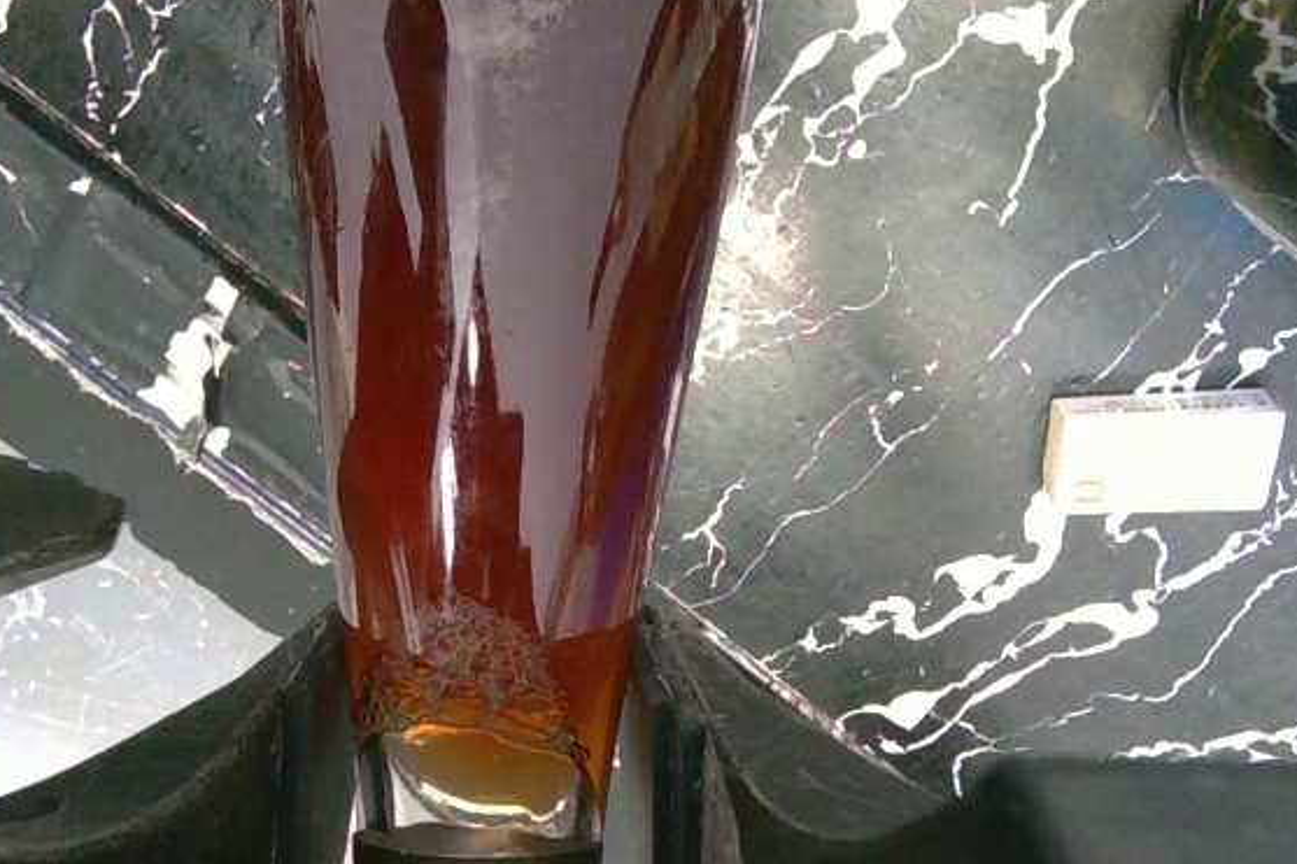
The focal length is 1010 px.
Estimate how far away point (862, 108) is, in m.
0.259
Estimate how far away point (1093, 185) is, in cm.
25.8
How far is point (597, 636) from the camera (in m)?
0.122
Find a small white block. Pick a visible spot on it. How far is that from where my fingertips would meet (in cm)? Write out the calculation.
Where the fingertips would meet: pixel (498, 623), depth ≈ 14.9 cm
Small white block: pixel (1170, 452), depth ≈ 27.7 cm
Ahead = object depth - fingertip depth = 27.7 - 14.9 = 12.8 cm
Right of the fingertips ≈ 17.9 cm
Down from the fingertips ≈ -3.2 cm
Straight-line distance = sqrt(ahead^2 + right^2 + down^2) = sqrt(12.8^2 + 17.9^2 + (-3.2)^2) = 22.2 cm
